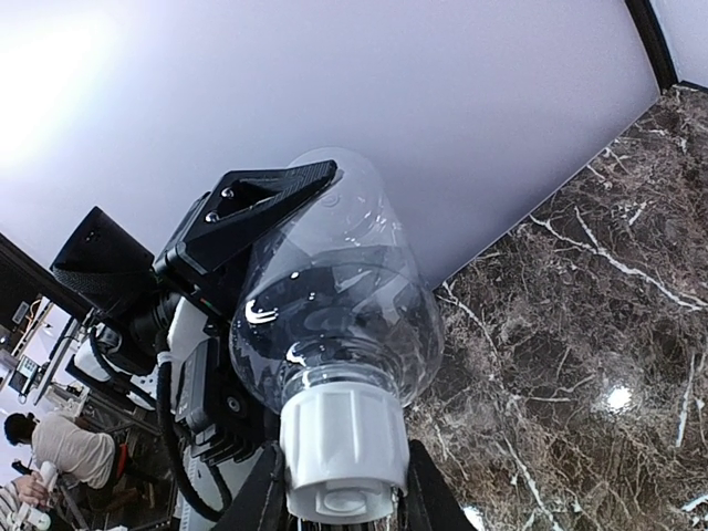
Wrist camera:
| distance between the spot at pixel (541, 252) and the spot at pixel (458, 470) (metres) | 0.284 |
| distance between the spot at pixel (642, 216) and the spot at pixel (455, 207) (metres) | 0.269 |
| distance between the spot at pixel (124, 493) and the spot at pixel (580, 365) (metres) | 3.132 |
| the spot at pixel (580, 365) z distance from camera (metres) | 0.321 |
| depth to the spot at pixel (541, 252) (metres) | 0.442 |
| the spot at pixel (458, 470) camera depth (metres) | 0.347 |
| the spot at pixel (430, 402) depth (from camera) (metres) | 0.432 |
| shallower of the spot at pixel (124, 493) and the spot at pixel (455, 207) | spot at pixel (455, 207) |
